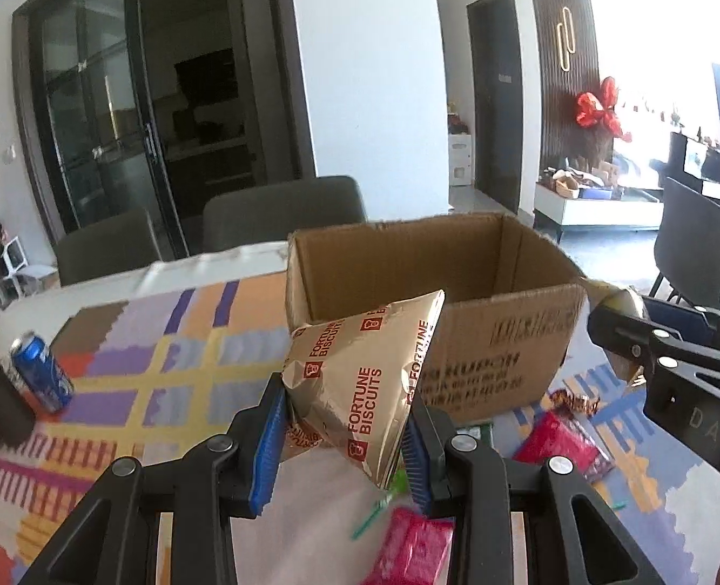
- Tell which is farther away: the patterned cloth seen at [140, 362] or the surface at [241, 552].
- the patterned cloth seen at [140, 362]
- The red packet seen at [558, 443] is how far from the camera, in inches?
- about 8.7 in
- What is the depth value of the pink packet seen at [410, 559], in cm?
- about 17.4 cm
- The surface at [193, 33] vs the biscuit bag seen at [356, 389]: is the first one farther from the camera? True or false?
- true
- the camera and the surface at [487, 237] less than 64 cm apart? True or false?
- true
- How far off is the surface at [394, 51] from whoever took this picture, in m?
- about 1.092 m
